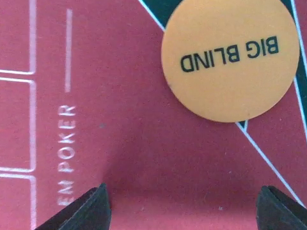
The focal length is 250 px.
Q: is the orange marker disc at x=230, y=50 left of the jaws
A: nope
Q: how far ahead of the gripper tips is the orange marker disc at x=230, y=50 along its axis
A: 1.8 centimeters
